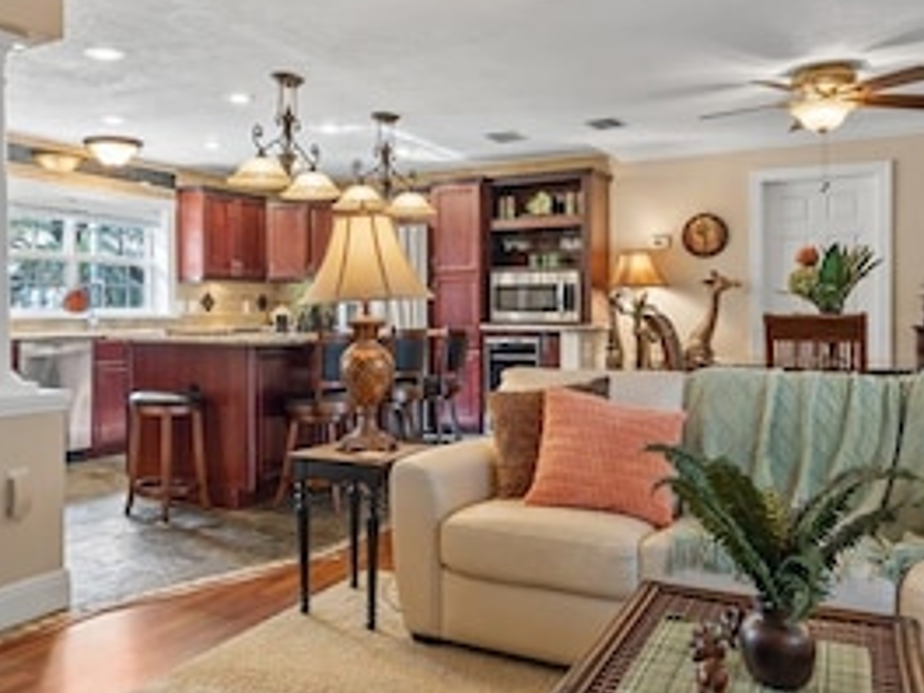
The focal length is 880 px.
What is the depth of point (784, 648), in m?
1.448
